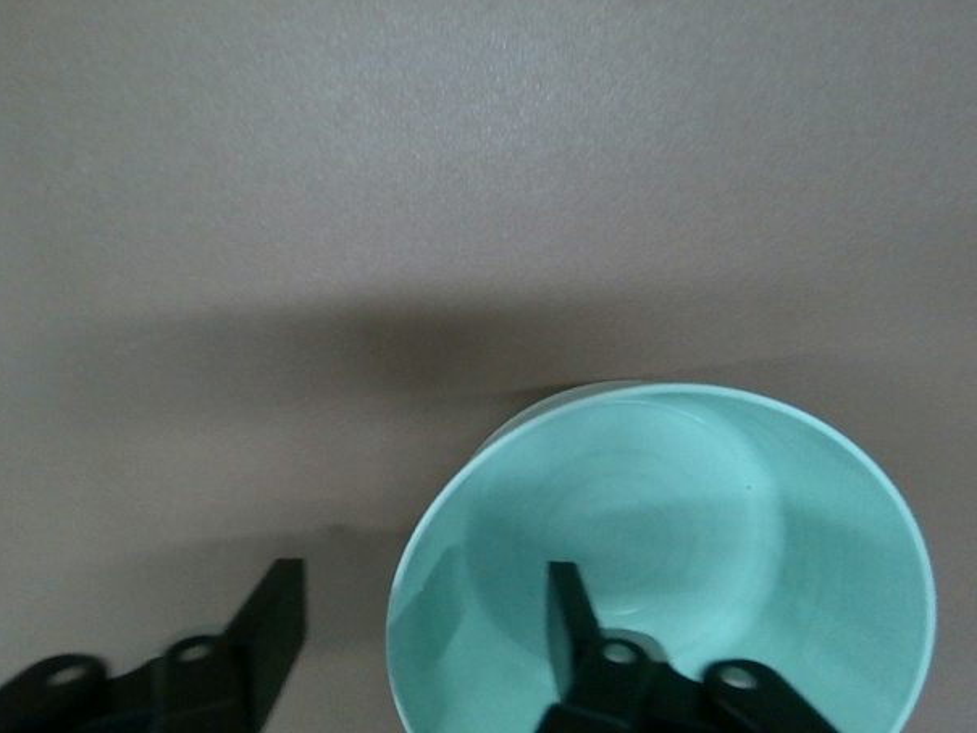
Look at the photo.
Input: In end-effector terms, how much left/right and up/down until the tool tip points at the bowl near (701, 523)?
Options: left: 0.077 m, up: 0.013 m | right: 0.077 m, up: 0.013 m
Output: right: 0.077 m, up: 0.013 m
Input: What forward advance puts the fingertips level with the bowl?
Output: 0.013 m.
